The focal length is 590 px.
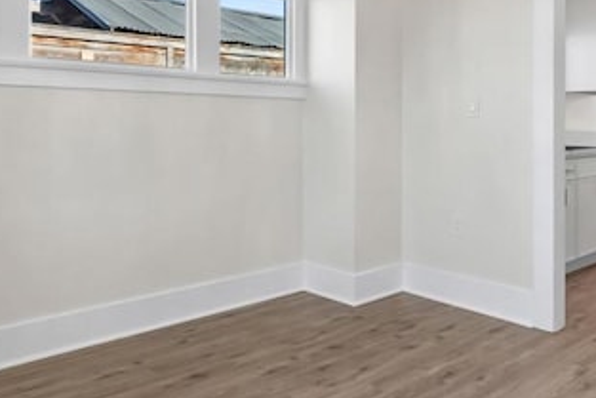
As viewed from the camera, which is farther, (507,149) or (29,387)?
(507,149)

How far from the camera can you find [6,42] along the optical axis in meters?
2.91

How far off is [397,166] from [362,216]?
48 cm

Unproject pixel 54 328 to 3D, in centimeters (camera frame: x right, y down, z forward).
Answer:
(-127, 66, 319)

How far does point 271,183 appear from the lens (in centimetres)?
408

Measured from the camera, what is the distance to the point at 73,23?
124 inches

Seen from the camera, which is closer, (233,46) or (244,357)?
(244,357)

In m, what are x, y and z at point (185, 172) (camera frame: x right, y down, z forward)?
(-0.68, -0.17, 3.62)

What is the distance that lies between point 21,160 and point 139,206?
27.2 inches

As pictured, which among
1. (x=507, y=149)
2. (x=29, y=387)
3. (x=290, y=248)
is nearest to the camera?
(x=29, y=387)

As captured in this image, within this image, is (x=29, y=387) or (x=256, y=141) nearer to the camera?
(x=29, y=387)

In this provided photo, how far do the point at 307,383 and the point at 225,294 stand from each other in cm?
121

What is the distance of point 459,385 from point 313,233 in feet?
5.62

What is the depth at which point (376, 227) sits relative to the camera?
160 inches

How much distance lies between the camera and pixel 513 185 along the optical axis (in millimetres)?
3520

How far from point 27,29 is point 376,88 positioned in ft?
7.05

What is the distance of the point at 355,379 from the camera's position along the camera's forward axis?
284cm

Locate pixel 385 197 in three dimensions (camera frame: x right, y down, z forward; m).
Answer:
(0.62, -0.02, 4.10)

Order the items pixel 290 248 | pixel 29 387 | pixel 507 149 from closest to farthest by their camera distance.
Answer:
pixel 29 387 → pixel 507 149 → pixel 290 248

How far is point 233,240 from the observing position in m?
3.90

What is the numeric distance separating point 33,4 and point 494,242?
2.97 metres

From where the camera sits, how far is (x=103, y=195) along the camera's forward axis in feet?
10.8

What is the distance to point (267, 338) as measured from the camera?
134 inches
